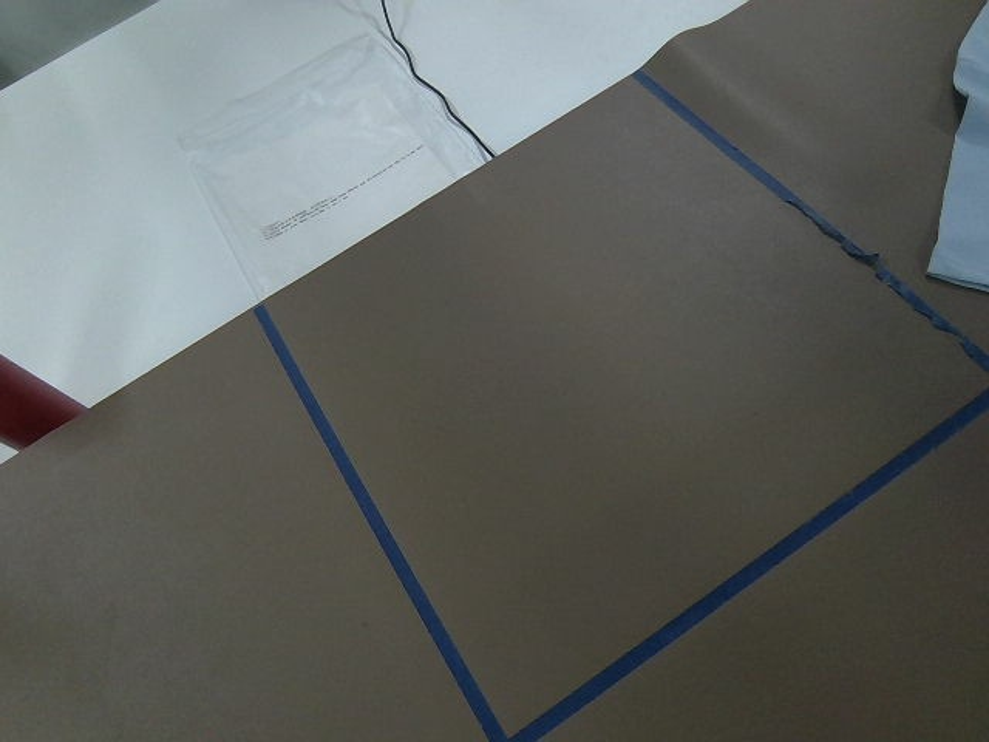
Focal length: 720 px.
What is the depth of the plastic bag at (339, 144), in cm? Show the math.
Actual size ~ 28.7 cm
Endpoints: (216, 220), (427, 91)
Size in pixels = sqrt((427 - 216)**2 + (220 - 91)**2) = 247 px
Depth = focal length * actual size / size in pixels = 720 * 28.7 / 247 = 83.7 cm
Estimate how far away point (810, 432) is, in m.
0.48
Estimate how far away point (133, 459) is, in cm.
56.5
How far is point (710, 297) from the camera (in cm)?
53.9
